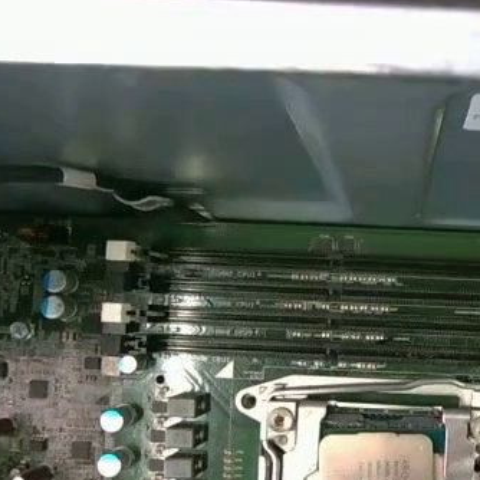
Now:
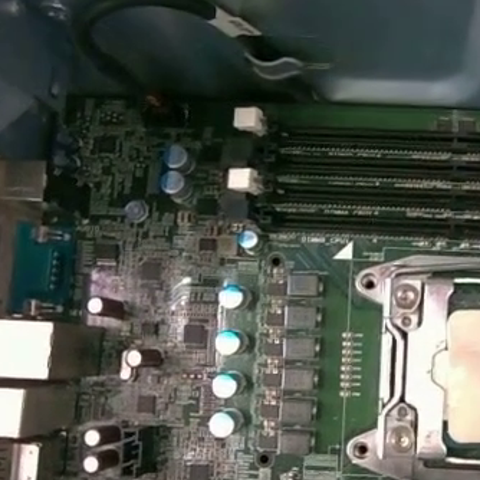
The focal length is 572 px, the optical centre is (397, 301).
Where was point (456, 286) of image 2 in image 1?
[329, 409]
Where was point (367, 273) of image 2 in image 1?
[246, 393]
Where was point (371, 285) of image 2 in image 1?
[251, 403]
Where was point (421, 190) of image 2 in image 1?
[299, 312]
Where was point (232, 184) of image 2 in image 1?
[104, 318]
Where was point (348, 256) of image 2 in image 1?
[229, 375]
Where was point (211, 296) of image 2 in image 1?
[97, 414]
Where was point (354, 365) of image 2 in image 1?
out of view
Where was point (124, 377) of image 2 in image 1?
out of view
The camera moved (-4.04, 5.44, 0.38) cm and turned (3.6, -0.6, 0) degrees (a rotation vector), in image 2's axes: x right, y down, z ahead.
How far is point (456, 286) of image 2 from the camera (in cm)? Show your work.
Match in image 1: (329, 409)
Lens distortion: small
Without the rotation = (329, 409) rotated by (-3.6, 0.6, 0) degrees = (334, 447)
Parallax in y = 447 - 286 = 161 px
Pixels from centre = 447 - 301 = 146 px
Depth = (focal length * move down - pixels from centre * move ahead) / parallax = (572 * 5.44 - 146 * 0.38) / 161 = (3111.68 - 55.48) / 161 = 3056.2 / 161 = 19.0 cm
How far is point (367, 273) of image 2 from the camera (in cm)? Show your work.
Match in image 1: (246, 393)
Lens distortion: small
Without the rotation = (246, 393) rotated by (-3.6, 0.6, 0) degrees = (251, 430)
Parallax in y = 430 - 273 = 157 px
Pixels from centre = 430 - 301 = 129 px
Depth = (focal length * move down - pixels from centre * move ahead) / parallax = (572 * 5.44 - 129 * 0.38) / 157 = (3111.68 - 49.02) / 157 = 3062.66 / 157 = 19.5 cm
